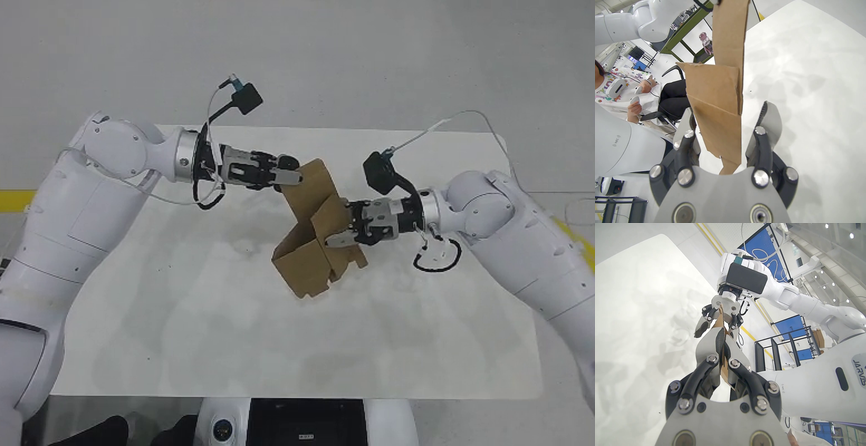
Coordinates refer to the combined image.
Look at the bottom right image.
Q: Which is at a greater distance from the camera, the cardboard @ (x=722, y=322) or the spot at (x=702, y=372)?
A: The cardboard @ (x=722, y=322) is more distant.
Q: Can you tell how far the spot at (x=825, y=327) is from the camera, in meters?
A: I'd say 0.433m.
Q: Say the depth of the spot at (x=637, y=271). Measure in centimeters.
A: It's roughly 28.7cm from the lens.
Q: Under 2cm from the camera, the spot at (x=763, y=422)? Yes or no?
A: No
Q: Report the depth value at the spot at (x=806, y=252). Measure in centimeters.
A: Looks like 387.2cm.
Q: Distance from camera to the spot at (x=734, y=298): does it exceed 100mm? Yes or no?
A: Yes
